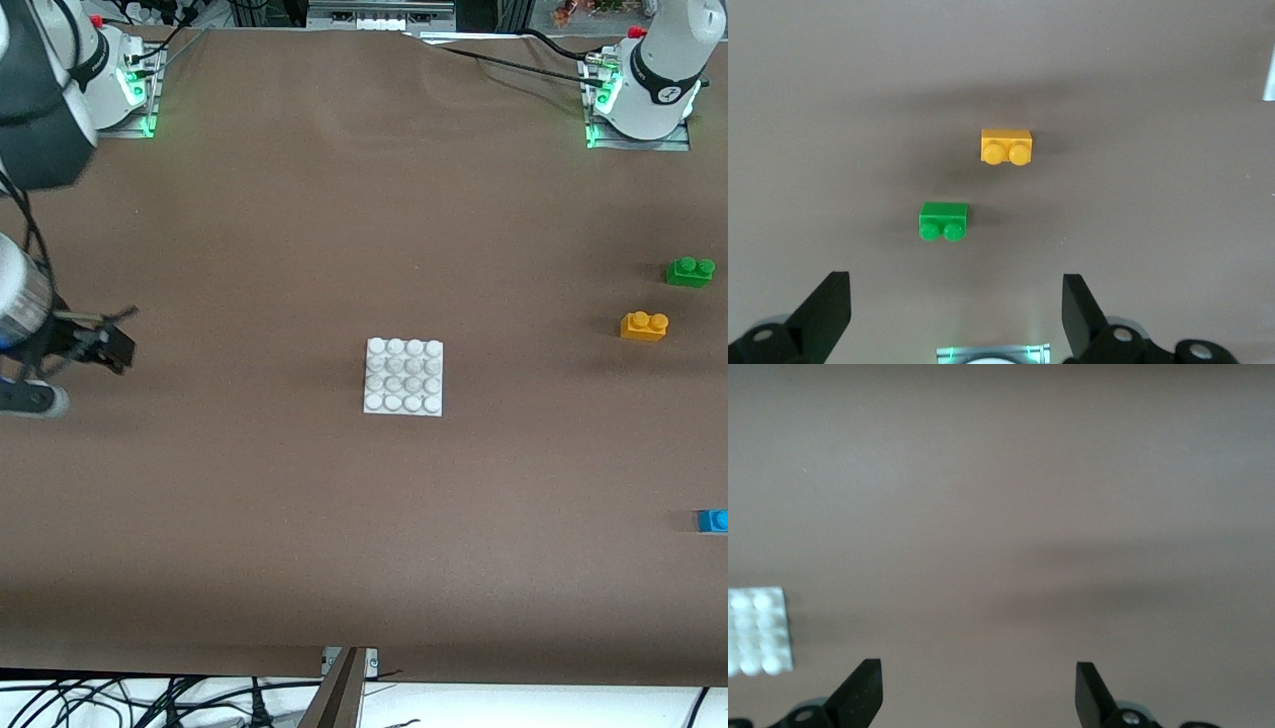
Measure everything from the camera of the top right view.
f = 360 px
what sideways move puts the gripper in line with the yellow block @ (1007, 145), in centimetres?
right by 4.2 centimetres
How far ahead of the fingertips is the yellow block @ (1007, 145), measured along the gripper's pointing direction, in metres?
0.285 metres
